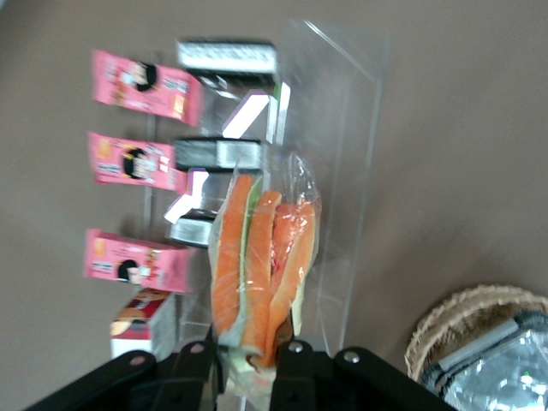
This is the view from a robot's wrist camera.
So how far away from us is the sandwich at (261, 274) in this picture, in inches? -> 5.1in
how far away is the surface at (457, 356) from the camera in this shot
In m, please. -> 0.360m
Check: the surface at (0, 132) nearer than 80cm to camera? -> Yes
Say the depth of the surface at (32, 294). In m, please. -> 0.457m
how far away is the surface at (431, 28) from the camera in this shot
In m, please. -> 0.373m
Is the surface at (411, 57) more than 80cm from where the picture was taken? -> No
